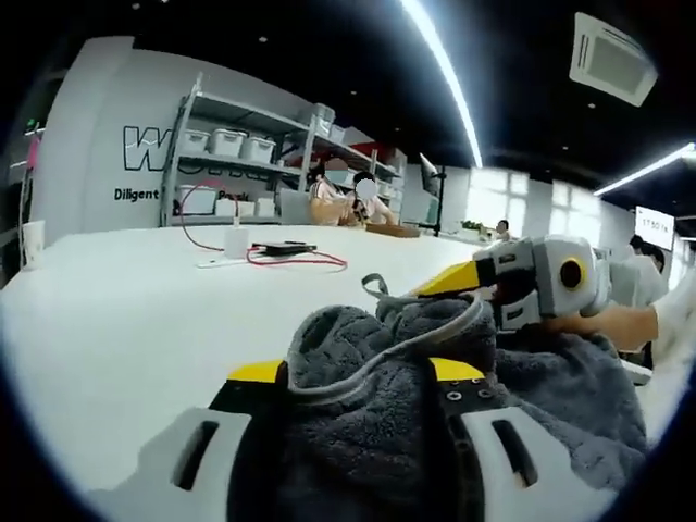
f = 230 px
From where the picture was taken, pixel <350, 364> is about 10.1 cm away.
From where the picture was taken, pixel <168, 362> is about 11.8 cm away.
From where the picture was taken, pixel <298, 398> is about 7.6 cm away.
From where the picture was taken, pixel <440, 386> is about 7.1 cm away.
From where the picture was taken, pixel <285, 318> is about 24.3 cm away.
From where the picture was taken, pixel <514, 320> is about 15.7 cm away.
